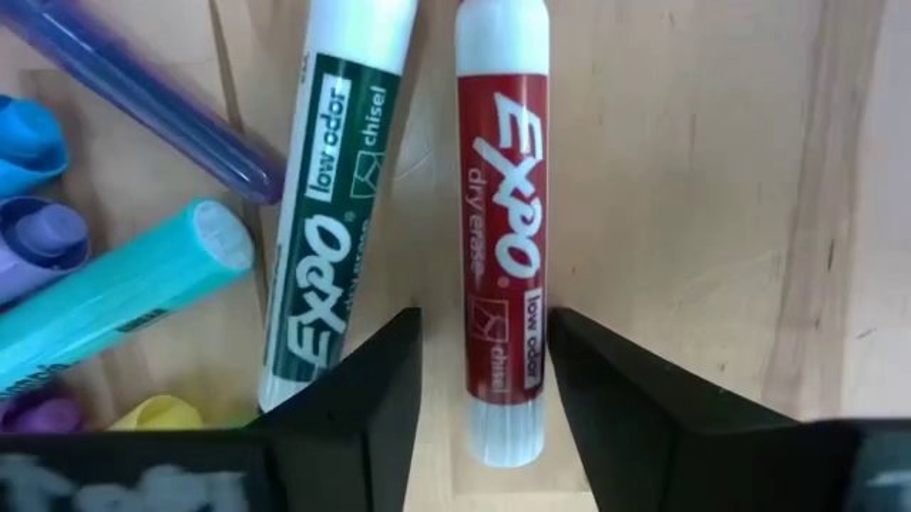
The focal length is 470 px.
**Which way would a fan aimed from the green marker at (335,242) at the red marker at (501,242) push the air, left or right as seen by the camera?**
right

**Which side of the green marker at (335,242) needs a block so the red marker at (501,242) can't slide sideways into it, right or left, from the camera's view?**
right

